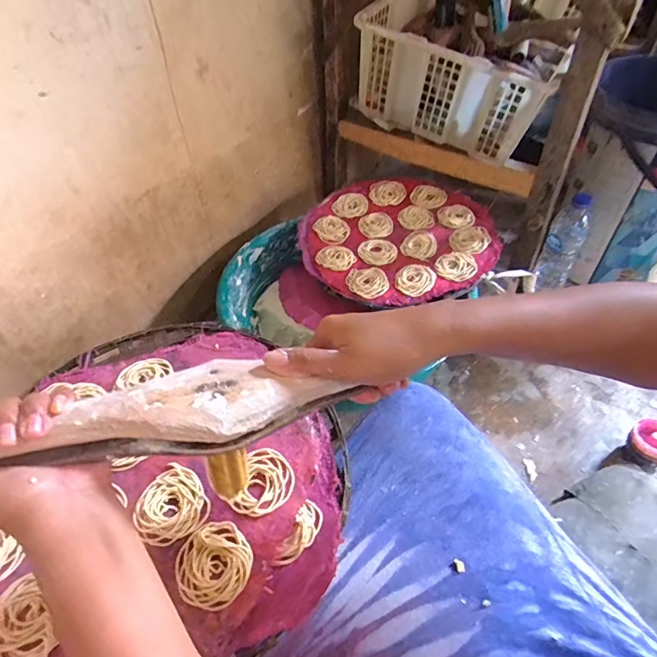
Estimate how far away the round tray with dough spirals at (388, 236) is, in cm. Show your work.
Endpoints: (301, 261), (502, 241)
Real size ≈ 37.2 cm
Size in the image = √((502 - 301)² + (261 - 241)²) = 202 px
Focal length ≈ 450 px
Distance = focal length · real size / size in the image = 450 · 37.2 / 202 = 82.9 cm
